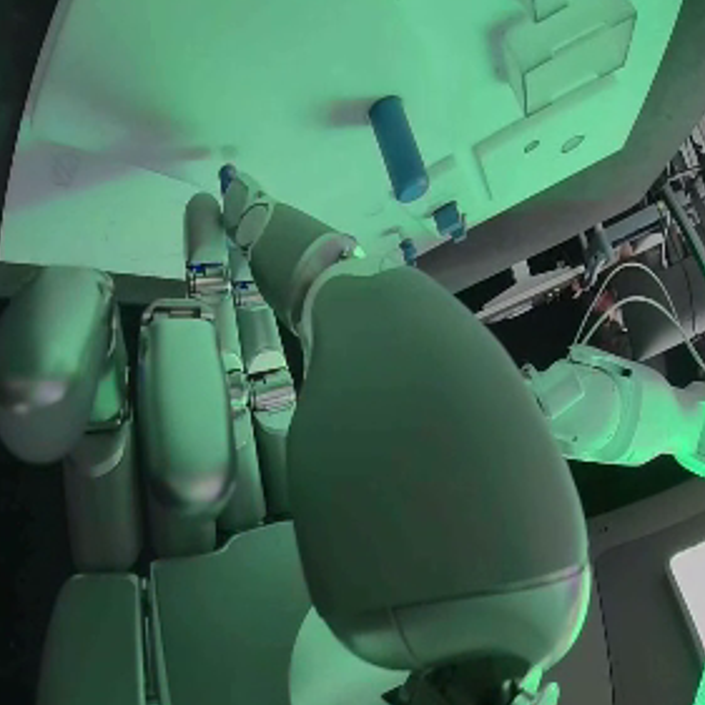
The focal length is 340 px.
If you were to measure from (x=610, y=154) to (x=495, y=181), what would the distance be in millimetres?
182

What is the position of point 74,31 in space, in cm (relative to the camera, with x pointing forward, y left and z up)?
(6.2, 8.6, 8.0)

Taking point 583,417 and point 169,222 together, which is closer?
point 169,222

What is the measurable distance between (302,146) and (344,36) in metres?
0.060

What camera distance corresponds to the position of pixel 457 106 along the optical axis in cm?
16.9

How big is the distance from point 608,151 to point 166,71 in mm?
400

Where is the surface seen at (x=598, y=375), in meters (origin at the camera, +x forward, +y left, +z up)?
(0.338, -0.287, -0.026)

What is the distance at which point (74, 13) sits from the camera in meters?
0.058

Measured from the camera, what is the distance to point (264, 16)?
90 millimetres

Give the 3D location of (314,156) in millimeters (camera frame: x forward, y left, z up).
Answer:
(173, 20, 87)

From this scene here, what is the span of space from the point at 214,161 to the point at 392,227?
0.599 feet

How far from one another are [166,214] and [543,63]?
0.695 ft

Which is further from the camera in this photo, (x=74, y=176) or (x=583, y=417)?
(x=583, y=417)

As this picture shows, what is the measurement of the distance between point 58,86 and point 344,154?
147 mm

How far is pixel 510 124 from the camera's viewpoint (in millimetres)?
197

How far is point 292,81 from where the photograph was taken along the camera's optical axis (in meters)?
0.121

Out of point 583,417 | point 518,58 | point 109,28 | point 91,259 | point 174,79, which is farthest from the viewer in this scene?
point 583,417

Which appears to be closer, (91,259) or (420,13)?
(420,13)

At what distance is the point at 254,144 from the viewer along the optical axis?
0.485 ft

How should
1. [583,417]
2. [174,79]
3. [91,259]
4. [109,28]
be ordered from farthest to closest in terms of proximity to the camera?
[583,417]
[91,259]
[174,79]
[109,28]

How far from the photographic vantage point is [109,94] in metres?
0.089

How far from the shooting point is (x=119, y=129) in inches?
4.14

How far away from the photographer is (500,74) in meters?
0.151
